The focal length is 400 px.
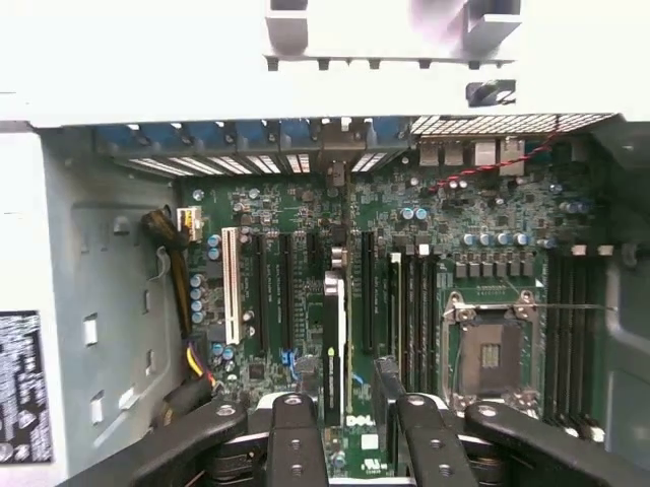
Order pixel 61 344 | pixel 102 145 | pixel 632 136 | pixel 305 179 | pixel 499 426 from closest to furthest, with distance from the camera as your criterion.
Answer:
1. pixel 499 426
2. pixel 61 344
3. pixel 102 145
4. pixel 632 136
5. pixel 305 179

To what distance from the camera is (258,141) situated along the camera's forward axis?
7.43 inches

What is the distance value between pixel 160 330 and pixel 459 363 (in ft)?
0.727

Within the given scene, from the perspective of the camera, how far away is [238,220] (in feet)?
0.985

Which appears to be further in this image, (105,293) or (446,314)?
(446,314)

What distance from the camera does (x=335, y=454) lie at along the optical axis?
1.033 ft

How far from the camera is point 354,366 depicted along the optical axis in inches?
12.17

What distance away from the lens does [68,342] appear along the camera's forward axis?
0.167 m

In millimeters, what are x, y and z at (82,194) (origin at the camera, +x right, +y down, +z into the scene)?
(-109, -25, 180)

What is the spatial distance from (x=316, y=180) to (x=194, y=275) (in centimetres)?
11.7

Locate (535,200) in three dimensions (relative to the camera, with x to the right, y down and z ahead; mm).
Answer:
(162, -37, 303)

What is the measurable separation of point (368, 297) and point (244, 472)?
21.4 centimetres

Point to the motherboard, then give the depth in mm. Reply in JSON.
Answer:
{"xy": [265, 213], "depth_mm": 300}

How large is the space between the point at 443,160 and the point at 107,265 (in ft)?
0.744

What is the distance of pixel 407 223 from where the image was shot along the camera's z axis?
0.302 m

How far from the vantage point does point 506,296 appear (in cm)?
30.8

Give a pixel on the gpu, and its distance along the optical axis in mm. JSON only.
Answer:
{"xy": [336, 345], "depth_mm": 228}

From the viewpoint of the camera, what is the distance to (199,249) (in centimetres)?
30.1

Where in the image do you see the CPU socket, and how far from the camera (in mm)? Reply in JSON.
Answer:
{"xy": [491, 349], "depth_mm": 309}
